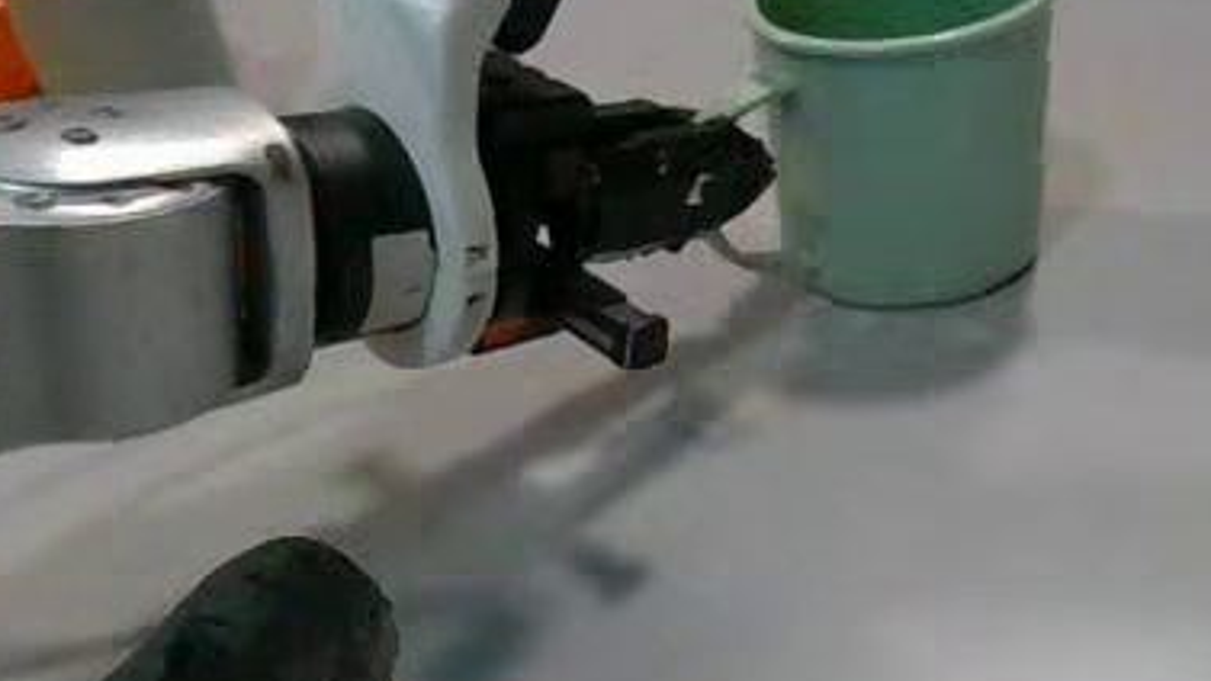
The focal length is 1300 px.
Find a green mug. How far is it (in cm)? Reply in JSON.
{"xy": [904, 43], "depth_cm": 31.6}
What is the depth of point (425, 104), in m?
0.245
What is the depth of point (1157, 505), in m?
0.279
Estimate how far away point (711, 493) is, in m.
0.307
